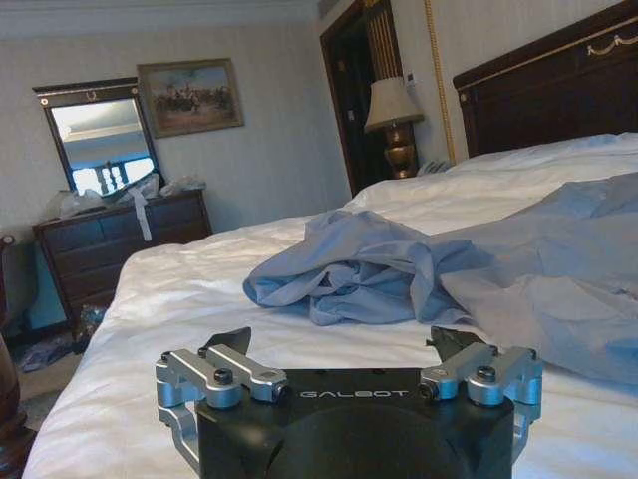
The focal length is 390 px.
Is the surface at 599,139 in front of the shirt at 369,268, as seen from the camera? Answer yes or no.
no

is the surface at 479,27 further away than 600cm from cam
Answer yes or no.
no

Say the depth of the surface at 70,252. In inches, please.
roughly 110in

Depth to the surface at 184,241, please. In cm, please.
roughly 310cm

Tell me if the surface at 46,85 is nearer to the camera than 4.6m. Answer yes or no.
yes

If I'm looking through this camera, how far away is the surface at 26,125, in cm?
roughly 301cm

